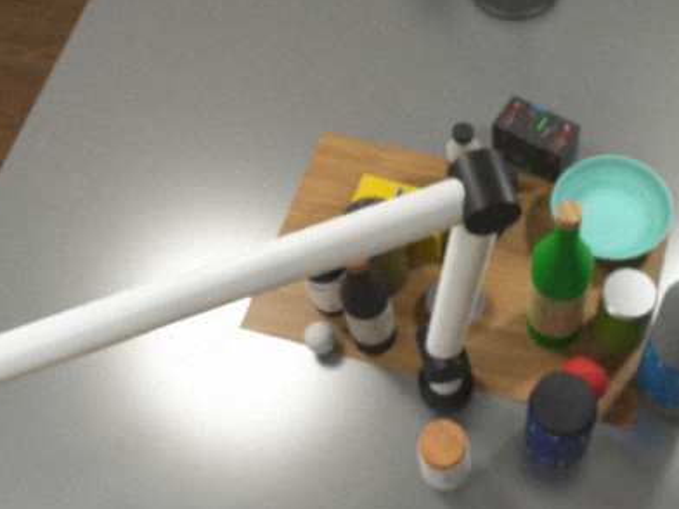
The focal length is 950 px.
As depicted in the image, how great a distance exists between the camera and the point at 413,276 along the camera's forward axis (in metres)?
1.358

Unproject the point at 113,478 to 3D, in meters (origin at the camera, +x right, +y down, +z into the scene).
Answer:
(-0.283, 0.285, 1.281)

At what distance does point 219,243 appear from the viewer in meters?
1.431

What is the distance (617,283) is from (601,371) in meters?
0.116

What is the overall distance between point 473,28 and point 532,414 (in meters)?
0.732

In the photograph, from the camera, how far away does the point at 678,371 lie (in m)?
1.078

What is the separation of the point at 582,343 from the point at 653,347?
0.186 m

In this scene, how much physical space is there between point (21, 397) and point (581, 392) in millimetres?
748

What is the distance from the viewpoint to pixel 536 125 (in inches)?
53.42

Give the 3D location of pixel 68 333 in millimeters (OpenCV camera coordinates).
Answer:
(-238, 69, 892)

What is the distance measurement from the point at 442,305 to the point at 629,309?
28.8 cm

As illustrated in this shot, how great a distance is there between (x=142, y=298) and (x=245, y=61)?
794 millimetres

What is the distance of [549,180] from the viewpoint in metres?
1.397

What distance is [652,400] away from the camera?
1186 mm

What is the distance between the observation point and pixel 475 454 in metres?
1.225

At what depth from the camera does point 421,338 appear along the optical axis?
45.53 inches

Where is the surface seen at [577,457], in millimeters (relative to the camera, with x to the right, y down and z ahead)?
(297, 255, 1171)

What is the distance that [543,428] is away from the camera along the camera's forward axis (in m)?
1.099
